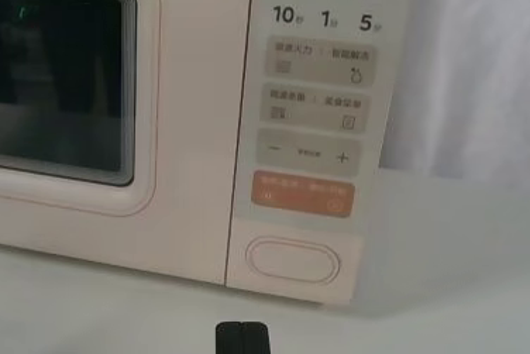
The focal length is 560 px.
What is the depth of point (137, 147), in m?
0.34
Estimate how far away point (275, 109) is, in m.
0.31
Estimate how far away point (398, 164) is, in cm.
67.0
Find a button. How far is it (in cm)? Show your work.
Pixel: (291, 260)
Edges: (248, 255), (338, 266)
Apparent size = sqrt((338 - 248)^2 + (266 - 255)^2) = 91 px
Actual size: about 5.6 cm
Depth = focal length * actual size / apparent size = 560 * 5.6 / 91 = 34.5 cm
